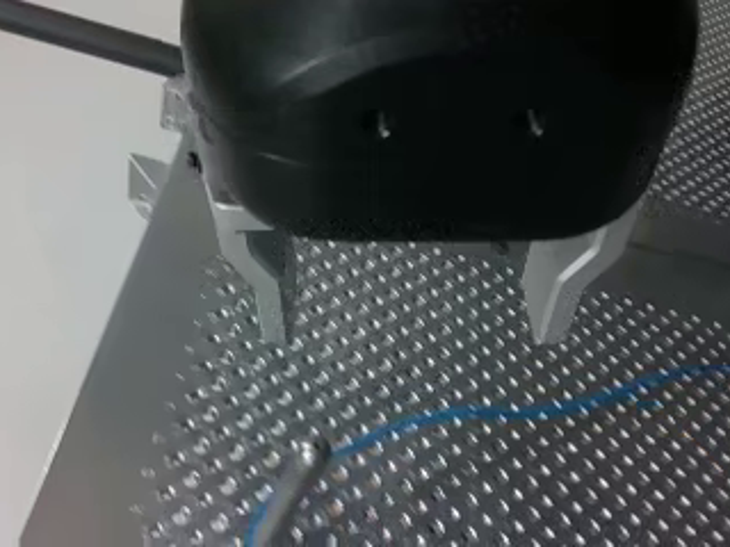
The post seen at column 299, row 466 lies at roughly 23.6cm from the camera.
Pixel column 126, row 156 sits 53.0cm from the camera.
Pixel column 635, row 347 is at a depth of 52.0cm.
Pixel column 416, row 361 sits 45.7cm from the camera.
Of pixel column 229, row 388 and pixel column 414, row 258, the one nearer the lens is pixel column 229, row 388.
The estimated depth of pixel column 664, row 513 from the camera is 44.1cm.
Pixel column 94, row 85 sits 57.5cm from the camera.
